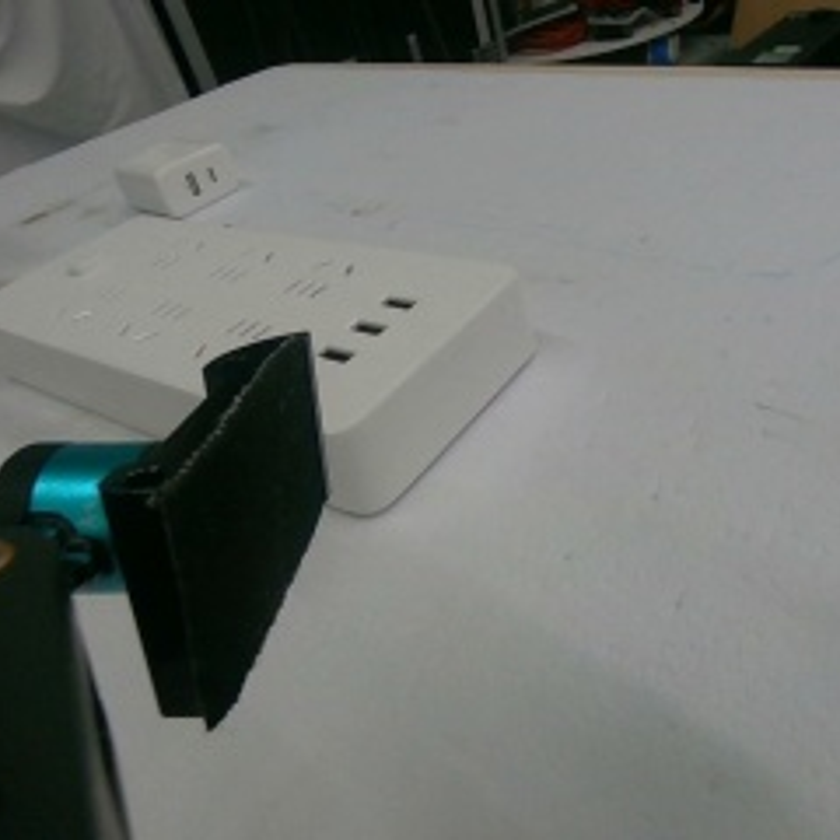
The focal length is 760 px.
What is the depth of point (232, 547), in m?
0.083
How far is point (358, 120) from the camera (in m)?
0.507
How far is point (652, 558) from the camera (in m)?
0.175
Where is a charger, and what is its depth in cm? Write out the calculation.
Pixel: (180, 173)
Edges: (117, 180), (239, 180)
Size in the image = 239 − 117 = 122 px
Physical size ≈ 6.5 cm
Distance from the camera = focal length × physical size ÷ size in the image = 760 × 6.5 ÷ 122 = 40.5 cm
